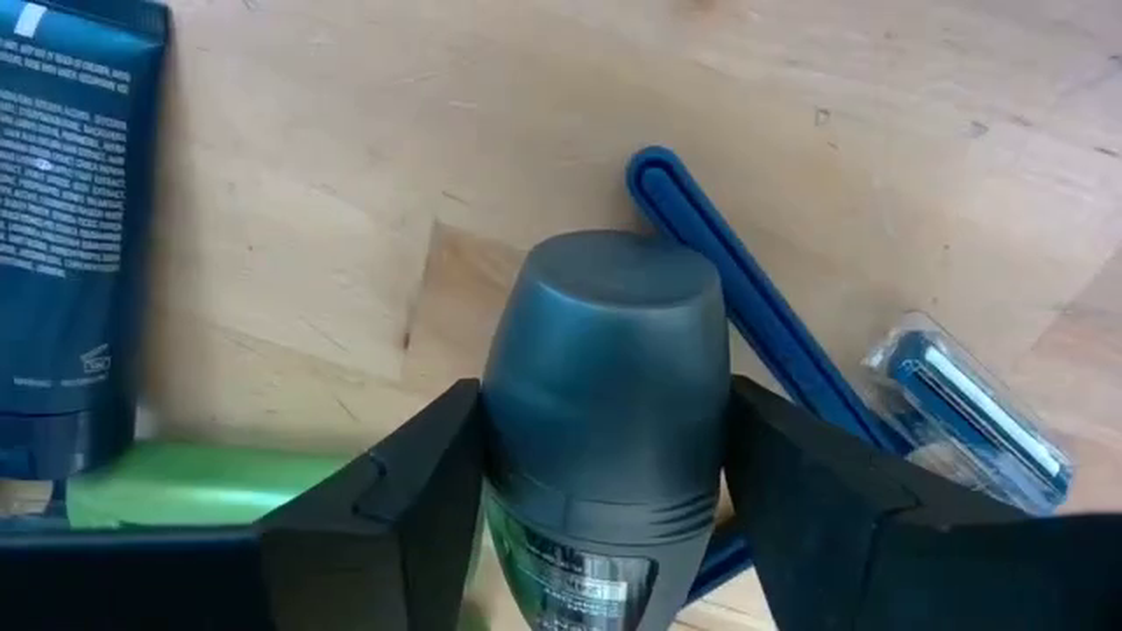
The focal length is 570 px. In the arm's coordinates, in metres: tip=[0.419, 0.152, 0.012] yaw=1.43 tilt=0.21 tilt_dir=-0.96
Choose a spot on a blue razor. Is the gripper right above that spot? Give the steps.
Blue razor: at (754, 333)
Spot straight below the gripper: (615, 413)
Offset right in the image: about 0.025 m
Offset up in the image: about 0.013 m
Image right, in the arm's axes = (cos(yaw), sin(yaw)) = (cos(1.43), sin(1.43)) = (0.140, 0.990)
Image up, in the arm's axes = (-sin(yaw), cos(yaw)) = (-0.990, 0.140)
Move = offset right * image right + offset up * image up = 0.025 * (0.140, 0.990) + 0.013 * (-0.990, 0.140) = (-0.009, 0.027) m
Target = tip + move = (0.419, 0.152) + (-0.009, 0.027) = (0.410, 0.179) m
Length of the move = sqrt((-0.009)^2 + 0.027^2) = 0.028 m
Lined up (within 0.02 m)? 0.028 >= 0.02, so no
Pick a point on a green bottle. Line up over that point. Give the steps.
Green bottle: at (213, 482)
Spot straight below the gripper: (615, 413)
Offset right in the image: about -0.093 m
Offset up in the image: about -0.030 m
Image right, in the arm's axes = (cos(yaw), sin(yaw)) = (cos(1.43), sin(1.43)) = (0.140, 0.990)
Image up, in the arm's axes = (-sin(yaw), cos(yaw)) = (-0.990, 0.140)
Move = offset right * image right + offset up * image up = -0.093 * (0.140, 0.990) + (-0.030) * (-0.990, 0.140) = (0.017, -0.096) m
Target = tip + move = (0.419, 0.152) + (0.017, -0.096) = (0.436, 0.056) m
Length of the move = sqrt(0.017^2 + (-0.096)^2) = 0.097 m
Lined up before moving (within 0.02 m)? 0.097 >= 0.02, so no
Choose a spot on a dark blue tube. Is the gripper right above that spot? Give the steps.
Dark blue tube: at (71, 228)
Spot straight below the gripper: (615, 413)
Offset right in the image: about -0.110 m
Offset up in the image: about 0.030 m
Image right, in the arm's axes = (cos(yaw), sin(yaw)) = (cos(1.43), sin(1.43)) = (0.140, 0.990)
Image up, in the arm's axes = (-sin(yaw), cos(yaw)) = (-0.990, 0.140)
Move = offset right * image right + offset up * image up = -0.110 * (0.140, 0.990) + 0.030 * (-0.990, 0.140) = (-0.045, -0.105) m
Target = tip + move = (0.419, 0.152) + (-0.045, -0.105) = (0.374, 0.047) m
Length of the move = sqrt((-0.045)^2 + (-0.105)^2) = 0.114 m
Lined up (within 0.02 m)? 0.114 >= 0.02, so no
